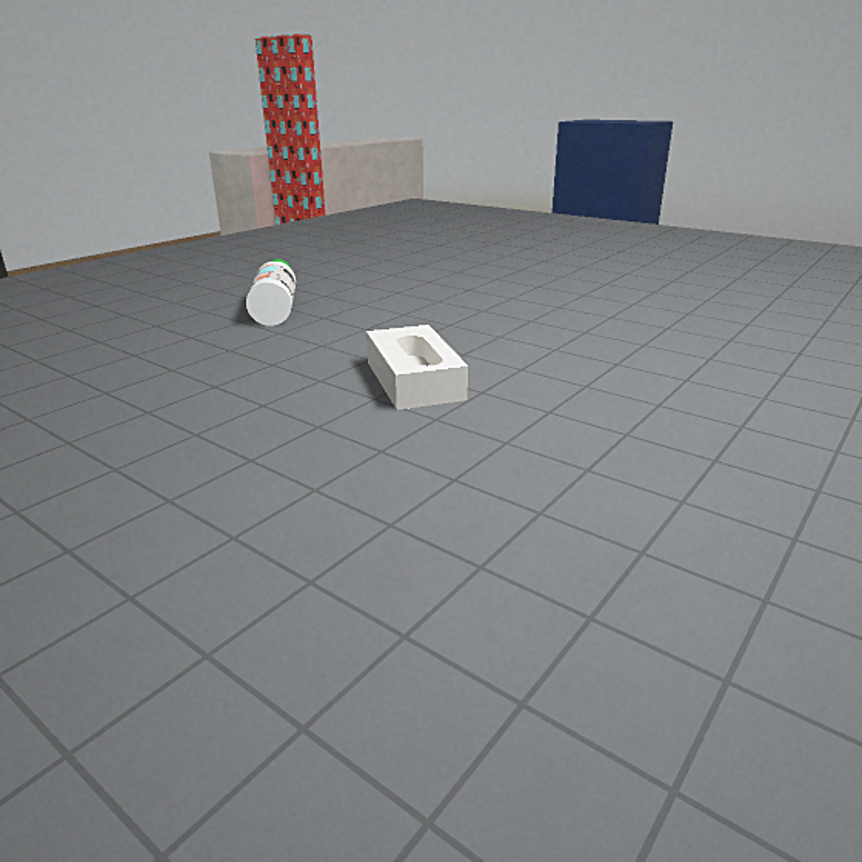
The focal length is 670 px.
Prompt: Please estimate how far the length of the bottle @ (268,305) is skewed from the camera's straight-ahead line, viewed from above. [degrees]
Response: 7

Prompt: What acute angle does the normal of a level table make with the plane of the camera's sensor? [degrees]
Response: 27

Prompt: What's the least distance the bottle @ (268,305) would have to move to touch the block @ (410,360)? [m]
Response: 0.13

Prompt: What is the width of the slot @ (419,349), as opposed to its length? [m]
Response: 0.02

